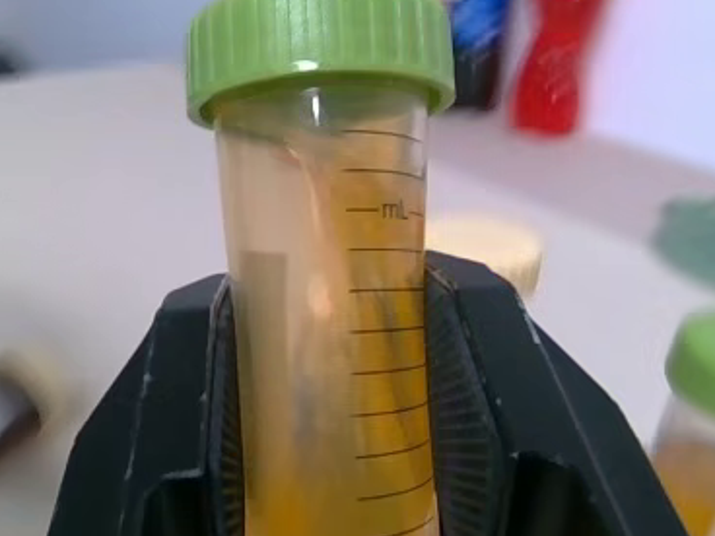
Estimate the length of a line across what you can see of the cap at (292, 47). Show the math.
Actual span ≈ 3.2 cm
Endpoints: (187, 53), (449, 39)
Span in pixels = √((449 - 187)² + (53 - 39)²) = 262 px
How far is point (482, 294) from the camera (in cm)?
8.9
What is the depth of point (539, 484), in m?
0.07
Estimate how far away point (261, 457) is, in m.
0.10
